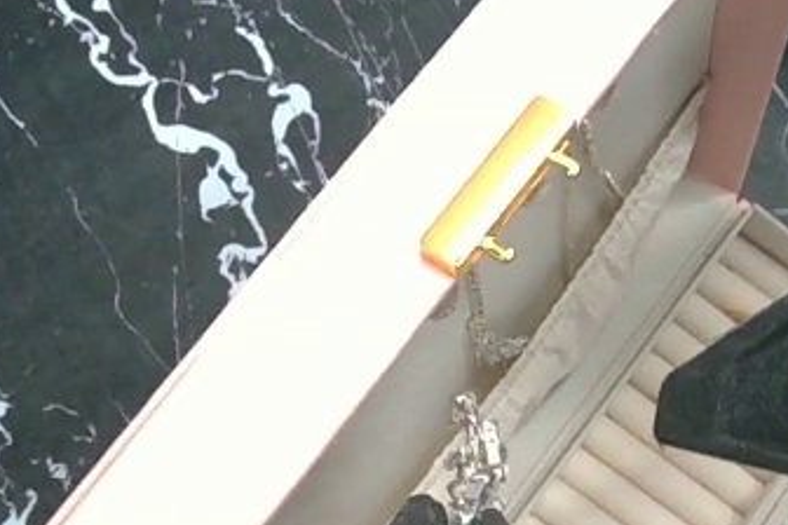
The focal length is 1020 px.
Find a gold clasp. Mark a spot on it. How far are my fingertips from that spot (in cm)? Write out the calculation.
Where the fingertips would meet: at (455, 522), depth ~ 14.9 cm
Gold clasp: at (465, 233), depth ~ 15.4 cm
Forward = object depth - fingertip depth = 15.4 - 14.9 = 0.5 cm
Right of the fingertips ~ 0.1 cm
Down from the fingertips ~ -4.3 cm
Distance = sqrt(forward**2 + right**2 + down**2) = sqrt(0.5**2 + 0.1**2 + (-4.3)**2) = 4.3 cm
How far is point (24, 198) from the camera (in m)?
0.406
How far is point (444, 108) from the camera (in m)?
0.164
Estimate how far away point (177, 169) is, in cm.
41.3
